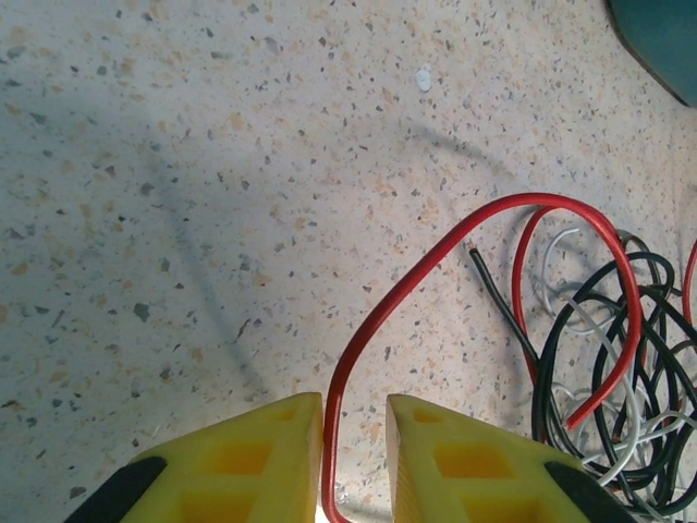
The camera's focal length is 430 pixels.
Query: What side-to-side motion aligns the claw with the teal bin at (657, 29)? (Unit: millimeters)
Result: Just about 145 mm to the right.
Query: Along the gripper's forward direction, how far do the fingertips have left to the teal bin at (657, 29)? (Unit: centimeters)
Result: Close to 16.8 cm.
